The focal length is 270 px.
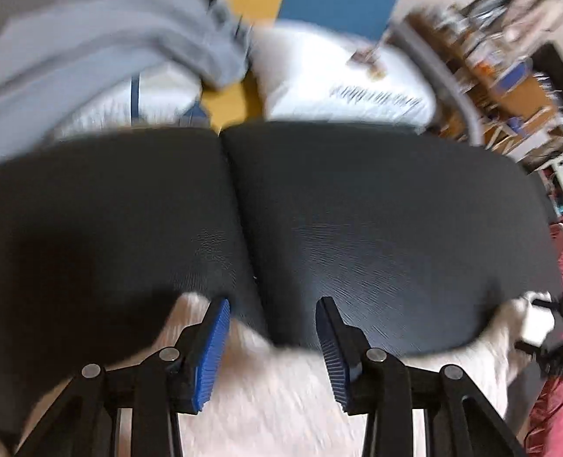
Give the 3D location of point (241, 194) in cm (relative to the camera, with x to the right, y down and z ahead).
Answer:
(-3.4, -2.9, 22.5)

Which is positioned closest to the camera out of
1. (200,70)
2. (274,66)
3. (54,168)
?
(54,168)

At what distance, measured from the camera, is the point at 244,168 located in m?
0.235

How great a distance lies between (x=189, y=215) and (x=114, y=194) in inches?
2.70

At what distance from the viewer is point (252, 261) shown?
0.682ft

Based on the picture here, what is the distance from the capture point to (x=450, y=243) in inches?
11.19

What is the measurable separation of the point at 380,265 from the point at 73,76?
0.490 metres

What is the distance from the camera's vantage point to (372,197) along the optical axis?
0.267 metres

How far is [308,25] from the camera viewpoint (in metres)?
0.575

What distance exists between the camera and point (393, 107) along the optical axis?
1.761ft

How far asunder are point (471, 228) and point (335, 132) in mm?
236

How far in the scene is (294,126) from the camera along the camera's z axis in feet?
0.895

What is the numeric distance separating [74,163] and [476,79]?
1.200 metres

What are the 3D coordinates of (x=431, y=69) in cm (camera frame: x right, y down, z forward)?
(42.5, -44.2, 56.8)

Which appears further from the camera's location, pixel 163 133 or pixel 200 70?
pixel 200 70

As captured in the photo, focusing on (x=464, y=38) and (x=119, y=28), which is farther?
(x=464, y=38)

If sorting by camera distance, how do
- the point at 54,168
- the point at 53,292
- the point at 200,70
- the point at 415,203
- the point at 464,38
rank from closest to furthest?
the point at 53,292, the point at 54,168, the point at 415,203, the point at 200,70, the point at 464,38

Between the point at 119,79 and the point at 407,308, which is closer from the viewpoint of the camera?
the point at 407,308

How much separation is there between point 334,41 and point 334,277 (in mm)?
570

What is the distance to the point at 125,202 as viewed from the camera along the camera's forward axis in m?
0.191

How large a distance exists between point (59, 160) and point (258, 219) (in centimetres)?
20.1

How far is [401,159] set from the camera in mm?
308

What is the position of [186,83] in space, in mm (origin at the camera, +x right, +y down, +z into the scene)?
(-161, -251, 393)
